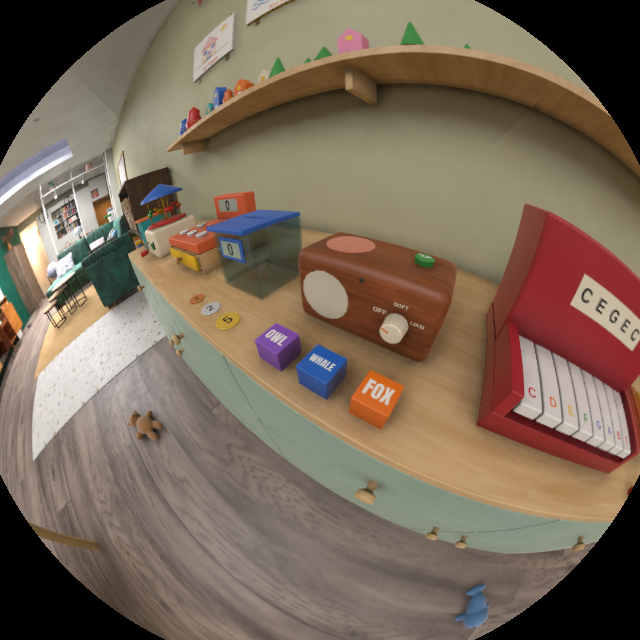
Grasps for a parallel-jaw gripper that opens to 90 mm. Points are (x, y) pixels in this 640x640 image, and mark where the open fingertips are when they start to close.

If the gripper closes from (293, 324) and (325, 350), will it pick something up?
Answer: No

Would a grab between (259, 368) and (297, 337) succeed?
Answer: Yes

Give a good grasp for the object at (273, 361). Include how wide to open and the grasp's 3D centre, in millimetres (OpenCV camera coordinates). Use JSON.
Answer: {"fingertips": [[249, 361], [310, 342]], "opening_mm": 75, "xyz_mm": [-45, 37, 240]}

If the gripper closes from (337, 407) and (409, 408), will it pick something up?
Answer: Yes

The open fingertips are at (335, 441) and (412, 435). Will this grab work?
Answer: No

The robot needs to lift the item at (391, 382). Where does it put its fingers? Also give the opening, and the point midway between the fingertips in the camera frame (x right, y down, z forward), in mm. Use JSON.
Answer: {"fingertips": [[347, 390], [401, 417]], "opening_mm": 58, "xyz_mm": [51, 79, 186]}

